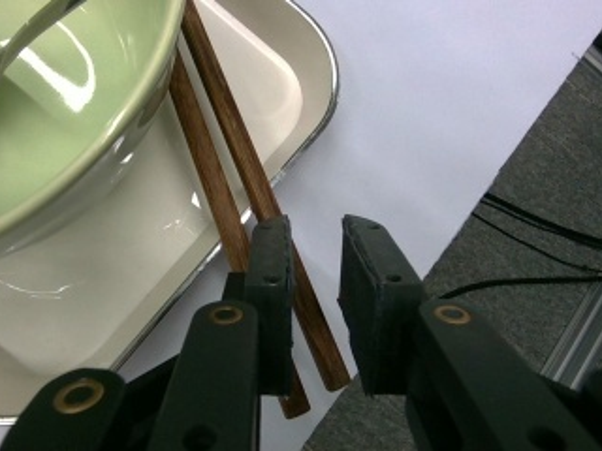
- Need the farther of the spot at pixel (384, 57) and the spot at pixel (190, 359) from the camera. Format: JSON
- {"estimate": "spot at pixel (384, 57)"}
- What's the depth of the spot at pixel (68, 273) in this frame, in cm? Format: JSON
- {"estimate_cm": 11.9}
- Please determine how far apart the spot at pixel (491, 158) and the spot at pixel (96, 72) are. I need it in cm. Format: JSON
- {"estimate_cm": 14.4}
- What's the camera's distance to the spot at pixel (119, 230), in cm? Format: JSON
- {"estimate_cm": 12.4}
